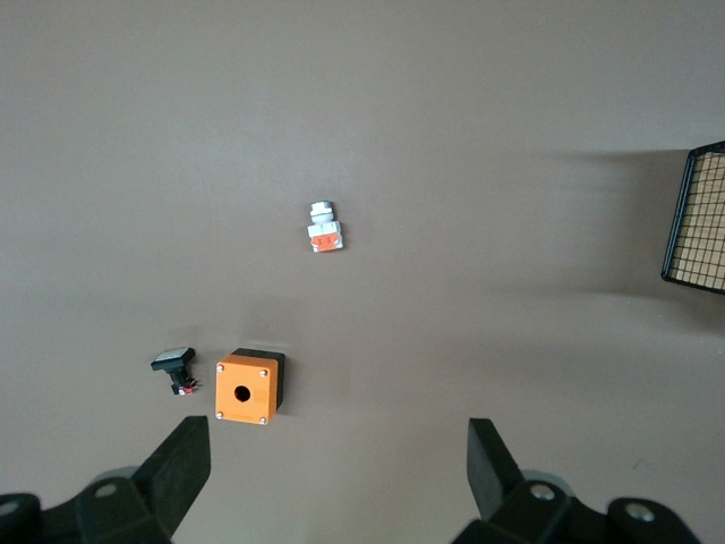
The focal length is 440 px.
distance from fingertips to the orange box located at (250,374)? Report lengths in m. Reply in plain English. The gap between the jaw tips and the orange box located at (250,374) is about 0.418 m.
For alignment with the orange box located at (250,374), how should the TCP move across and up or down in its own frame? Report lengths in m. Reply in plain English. To center the orange box located at (250,374) on the tool axis, the gripper moves 0.136 m left and 0.095 m down.
